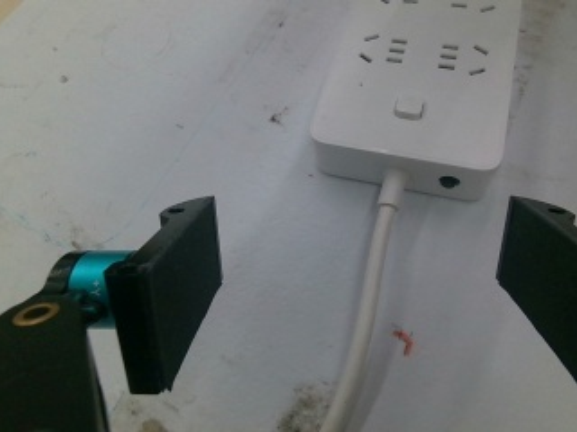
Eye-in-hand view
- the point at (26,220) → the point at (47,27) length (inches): 6
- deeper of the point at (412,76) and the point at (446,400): point at (412,76)
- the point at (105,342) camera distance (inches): 7
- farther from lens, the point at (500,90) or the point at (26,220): point at (26,220)
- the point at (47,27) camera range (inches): 12
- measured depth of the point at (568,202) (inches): 7
